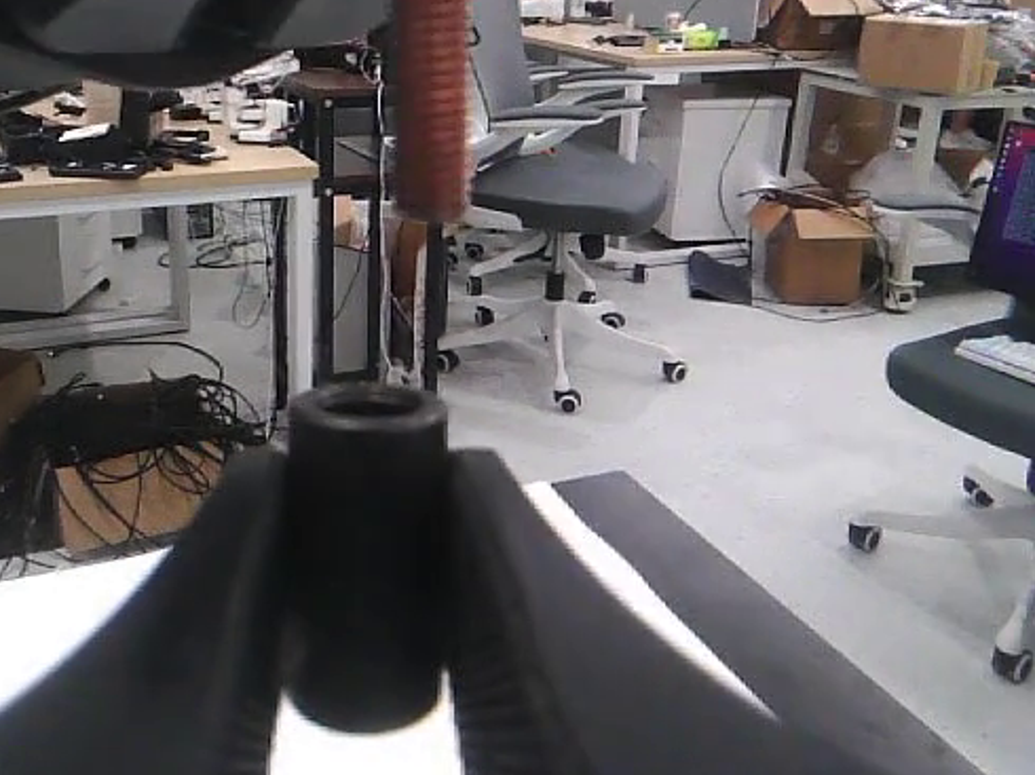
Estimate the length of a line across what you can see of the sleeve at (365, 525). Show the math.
Real span ≈ 3.5 cm
Edges: (357, 734), (372, 383)
Apparent span = √((372 − 357)² + (734 − 383)²) = 351 px
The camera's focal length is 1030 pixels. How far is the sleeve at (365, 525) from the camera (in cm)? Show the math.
Depth = focal length × real span ÷ apparent span = 1030 × 3.5 ÷ 351 = 10.3 cm
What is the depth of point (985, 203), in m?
1.887
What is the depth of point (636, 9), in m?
3.614
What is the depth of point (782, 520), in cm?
200.2
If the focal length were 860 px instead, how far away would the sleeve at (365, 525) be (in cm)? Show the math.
Depth = focal length × real span ÷ apparent span = 860 × 3.5 ÷ 351 = 8.6 cm
